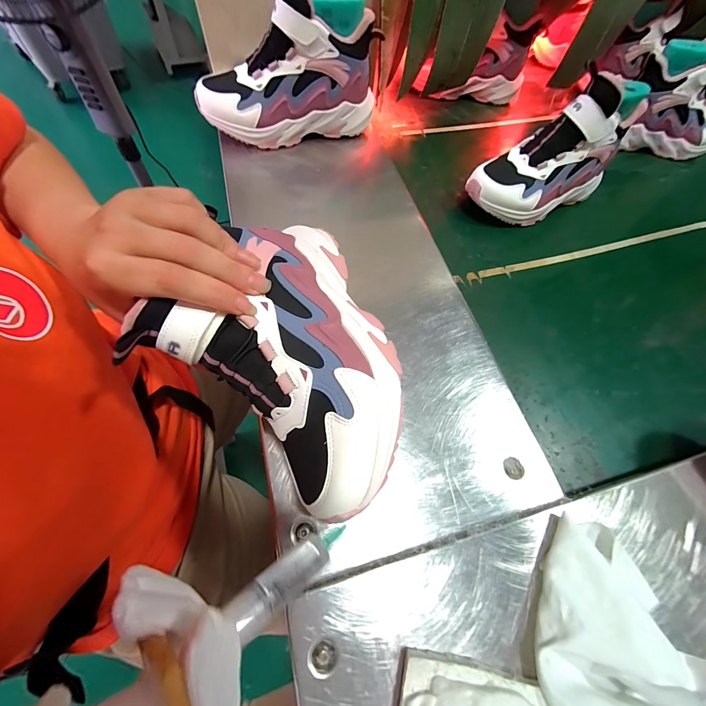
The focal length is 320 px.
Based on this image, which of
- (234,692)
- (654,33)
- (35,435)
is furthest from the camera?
(654,33)

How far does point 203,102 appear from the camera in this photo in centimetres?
41.4

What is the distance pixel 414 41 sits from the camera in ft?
1.479

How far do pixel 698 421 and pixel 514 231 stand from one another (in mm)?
312

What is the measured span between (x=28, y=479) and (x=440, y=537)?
0.265 m

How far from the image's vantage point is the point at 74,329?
8.45 inches

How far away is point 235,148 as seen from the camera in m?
0.447

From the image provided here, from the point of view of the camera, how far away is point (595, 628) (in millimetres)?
204

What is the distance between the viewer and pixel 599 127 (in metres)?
0.396

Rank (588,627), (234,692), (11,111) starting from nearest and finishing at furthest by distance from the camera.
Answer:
(234,692) < (588,627) < (11,111)

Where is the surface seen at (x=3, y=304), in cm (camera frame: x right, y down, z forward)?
(-19.8, -2.7, 17.9)

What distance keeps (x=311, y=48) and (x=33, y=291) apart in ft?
1.340

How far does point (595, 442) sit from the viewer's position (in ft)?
1.054

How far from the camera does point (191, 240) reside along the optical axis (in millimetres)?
178

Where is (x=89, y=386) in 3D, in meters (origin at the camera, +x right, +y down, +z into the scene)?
(-0.184, 0.024, 0.221)

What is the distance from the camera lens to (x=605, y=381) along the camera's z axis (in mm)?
354

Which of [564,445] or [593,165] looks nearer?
[564,445]

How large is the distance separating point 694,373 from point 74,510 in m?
0.604

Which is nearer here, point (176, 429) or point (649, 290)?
point (176, 429)

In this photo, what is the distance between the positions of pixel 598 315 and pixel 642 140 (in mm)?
420

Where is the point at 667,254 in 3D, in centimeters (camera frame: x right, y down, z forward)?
(46.1, -14.5, 46.4)

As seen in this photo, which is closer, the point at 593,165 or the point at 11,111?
the point at 11,111
